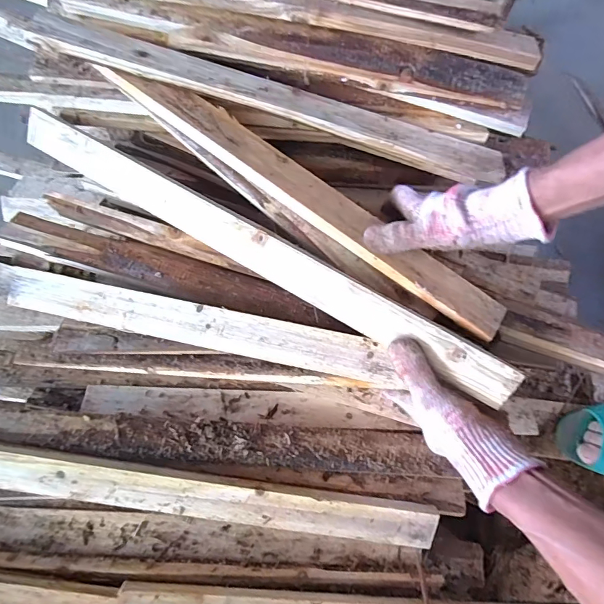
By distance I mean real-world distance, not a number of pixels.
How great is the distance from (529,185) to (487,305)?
11.0 centimetres

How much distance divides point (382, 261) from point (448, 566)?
1.094 feet

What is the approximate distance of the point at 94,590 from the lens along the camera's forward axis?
1.280 feet

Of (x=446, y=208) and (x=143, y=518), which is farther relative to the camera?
(x=143, y=518)

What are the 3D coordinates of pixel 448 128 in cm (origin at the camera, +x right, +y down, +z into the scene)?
(16.9, -20.0, 50.0)

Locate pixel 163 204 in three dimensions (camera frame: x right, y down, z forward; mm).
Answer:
(-144, -101, 450)

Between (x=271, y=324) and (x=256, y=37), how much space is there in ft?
1.00

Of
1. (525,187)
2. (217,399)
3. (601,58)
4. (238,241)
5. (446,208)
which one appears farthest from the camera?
(601,58)

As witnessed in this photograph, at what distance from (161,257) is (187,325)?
0.09 metres

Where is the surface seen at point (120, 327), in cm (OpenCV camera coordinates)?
(-18.3, 2.6, 43.7)

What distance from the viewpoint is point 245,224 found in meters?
0.42

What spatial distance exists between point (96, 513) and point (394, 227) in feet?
1.31

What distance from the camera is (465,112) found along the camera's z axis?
47.9cm

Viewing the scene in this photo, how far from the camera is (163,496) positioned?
41.7 cm

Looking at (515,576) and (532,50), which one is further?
(515,576)

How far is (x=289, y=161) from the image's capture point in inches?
17.07

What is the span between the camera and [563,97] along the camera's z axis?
4.629 ft

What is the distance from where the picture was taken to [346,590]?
0.43 m

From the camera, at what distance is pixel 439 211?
388 millimetres

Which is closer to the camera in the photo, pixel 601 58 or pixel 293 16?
pixel 293 16

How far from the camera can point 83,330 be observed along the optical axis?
440 millimetres

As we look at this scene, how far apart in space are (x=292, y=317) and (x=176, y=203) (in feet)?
0.55

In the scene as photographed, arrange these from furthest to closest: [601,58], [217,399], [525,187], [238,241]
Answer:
1. [601,58]
2. [217,399]
3. [238,241]
4. [525,187]
